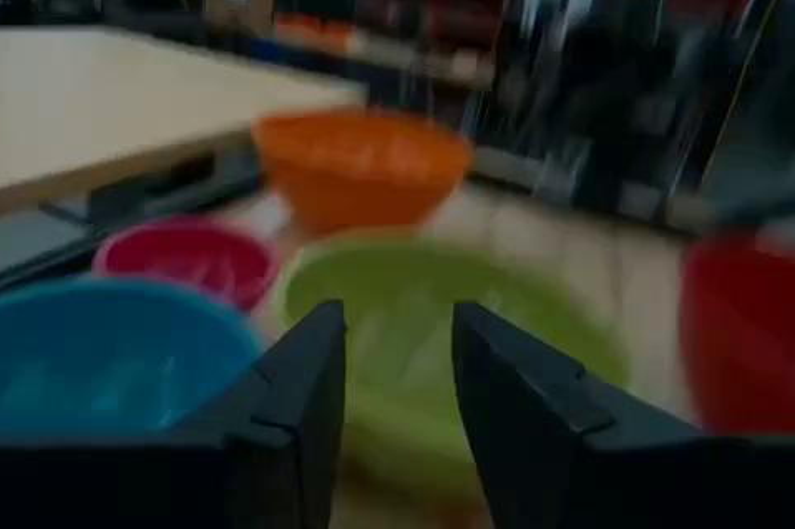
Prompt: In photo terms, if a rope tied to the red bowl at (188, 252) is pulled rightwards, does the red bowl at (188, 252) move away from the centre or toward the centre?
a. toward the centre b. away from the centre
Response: a

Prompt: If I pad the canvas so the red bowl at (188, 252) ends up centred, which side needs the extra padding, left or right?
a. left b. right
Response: a

